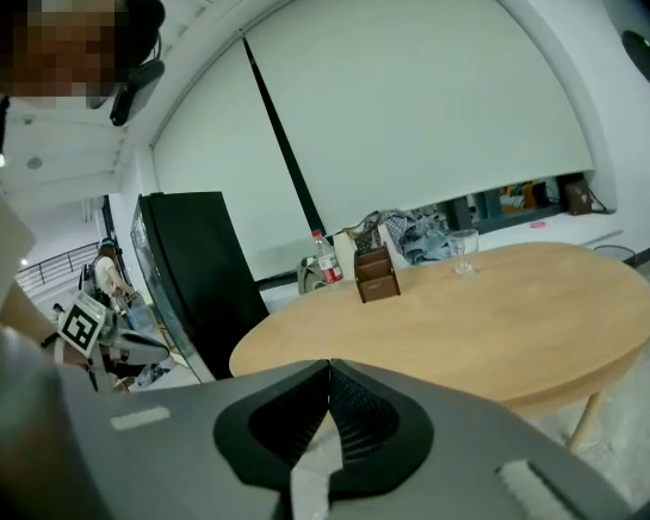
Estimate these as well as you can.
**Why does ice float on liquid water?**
Ice floats because water expands as it freezes, making ice less dense than liquid water.

**Quick one: depth of point 210,270?**
68.7 centimeters.

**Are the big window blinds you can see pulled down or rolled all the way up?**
The blinds are pulled most of the way down, leaving a gap at the bottom on the right.

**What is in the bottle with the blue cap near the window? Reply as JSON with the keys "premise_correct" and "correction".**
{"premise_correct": false, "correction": "The bottle near the window has a red cap, not a blue one."}

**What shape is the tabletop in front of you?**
Oval with rounded ends

